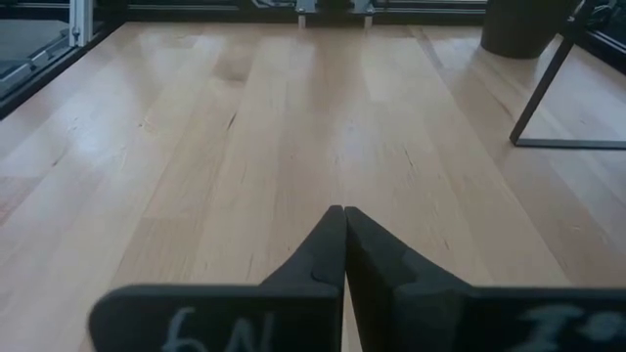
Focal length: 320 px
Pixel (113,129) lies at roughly 300 millimetres from the camera.
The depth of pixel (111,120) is 311 millimetres.
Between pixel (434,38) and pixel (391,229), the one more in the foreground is pixel (391,229).
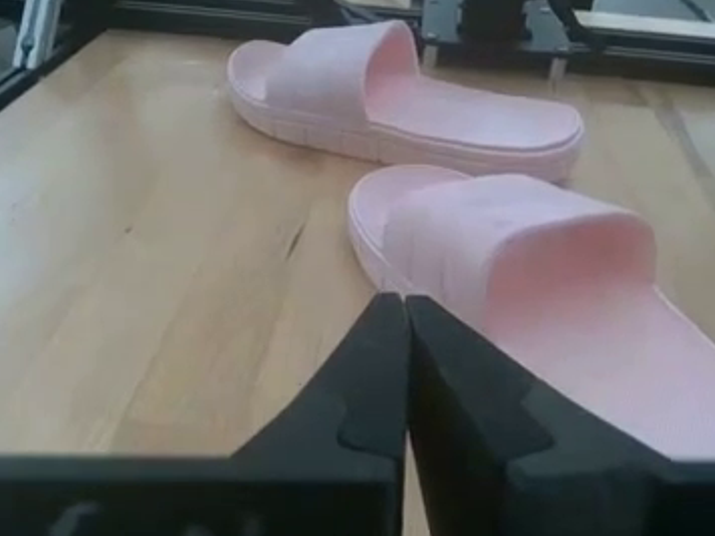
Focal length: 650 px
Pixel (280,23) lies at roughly 555 millimetres from the camera.
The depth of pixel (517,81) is 534 millimetres.
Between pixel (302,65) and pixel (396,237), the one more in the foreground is pixel (396,237).
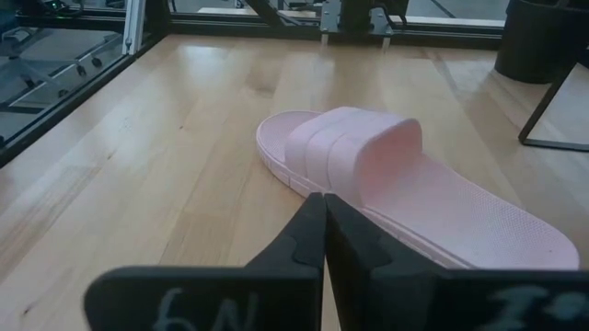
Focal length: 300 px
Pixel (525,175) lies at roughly 275 millimetres from the camera.
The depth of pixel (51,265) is 198 millimetres.
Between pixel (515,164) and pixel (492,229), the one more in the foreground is pixel (492,229).
